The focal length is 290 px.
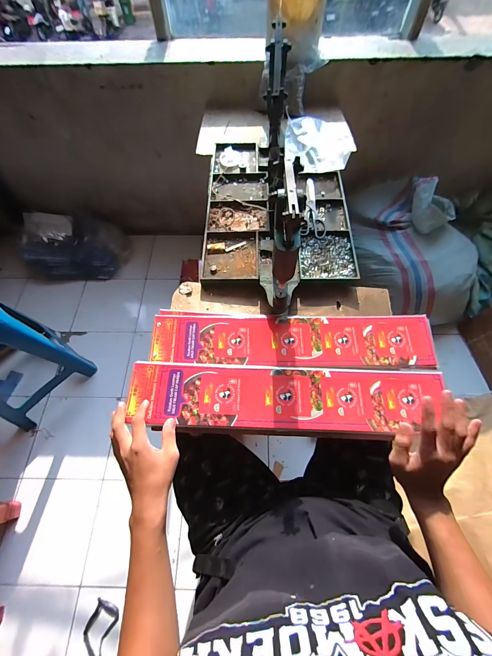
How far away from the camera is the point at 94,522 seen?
3.669 feet

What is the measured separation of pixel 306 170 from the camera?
2.716 ft

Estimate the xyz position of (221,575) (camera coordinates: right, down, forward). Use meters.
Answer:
(-0.040, 0.397, 0.470)

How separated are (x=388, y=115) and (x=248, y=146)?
727 mm

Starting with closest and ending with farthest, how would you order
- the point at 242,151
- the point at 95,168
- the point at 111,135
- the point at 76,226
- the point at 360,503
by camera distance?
the point at 360,503 → the point at 242,151 → the point at 111,135 → the point at 95,168 → the point at 76,226

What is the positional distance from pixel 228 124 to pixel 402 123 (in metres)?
0.754

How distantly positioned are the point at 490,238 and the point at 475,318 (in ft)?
1.309

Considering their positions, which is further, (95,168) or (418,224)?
(95,168)

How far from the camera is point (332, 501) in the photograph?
515mm

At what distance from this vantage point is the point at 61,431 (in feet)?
4.196

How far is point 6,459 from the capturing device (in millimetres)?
1236

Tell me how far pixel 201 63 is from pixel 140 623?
1516mm

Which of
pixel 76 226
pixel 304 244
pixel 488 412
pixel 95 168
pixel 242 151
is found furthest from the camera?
pixel 76 226

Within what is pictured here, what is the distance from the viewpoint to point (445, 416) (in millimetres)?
429

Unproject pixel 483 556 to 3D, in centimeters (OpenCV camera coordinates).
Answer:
(78.4, 75.5, 96.4)

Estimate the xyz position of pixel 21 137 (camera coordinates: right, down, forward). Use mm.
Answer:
(-1073, -909, 1393)

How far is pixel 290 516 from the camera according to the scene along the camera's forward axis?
486 mm

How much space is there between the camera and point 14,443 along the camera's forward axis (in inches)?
49.01

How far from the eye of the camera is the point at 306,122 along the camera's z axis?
2.916 feet

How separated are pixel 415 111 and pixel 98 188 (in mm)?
1520

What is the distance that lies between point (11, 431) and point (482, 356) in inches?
82.62

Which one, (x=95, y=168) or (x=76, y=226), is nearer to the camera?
(x=95, y=168)

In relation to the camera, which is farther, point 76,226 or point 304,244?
point 76,226
